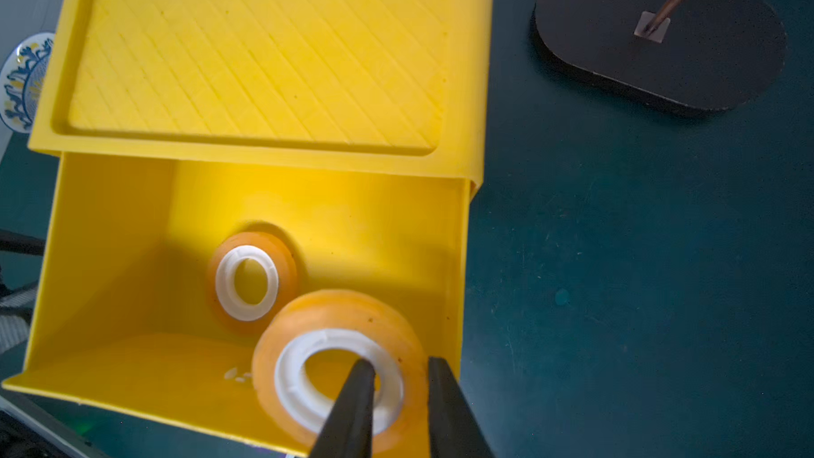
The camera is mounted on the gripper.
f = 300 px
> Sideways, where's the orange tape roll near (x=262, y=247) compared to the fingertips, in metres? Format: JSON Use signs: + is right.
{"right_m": -0.076}
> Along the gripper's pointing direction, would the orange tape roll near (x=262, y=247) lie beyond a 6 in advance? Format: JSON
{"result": false}
